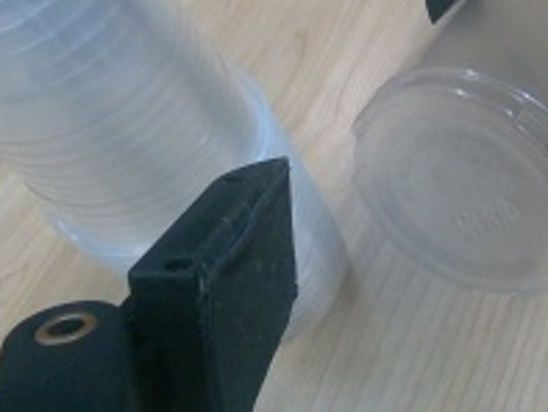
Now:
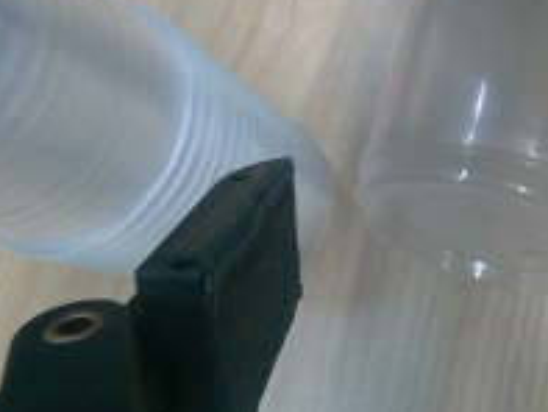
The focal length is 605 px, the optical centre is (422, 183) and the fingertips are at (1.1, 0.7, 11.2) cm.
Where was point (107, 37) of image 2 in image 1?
[201, 63]
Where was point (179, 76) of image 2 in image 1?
[252, 123]
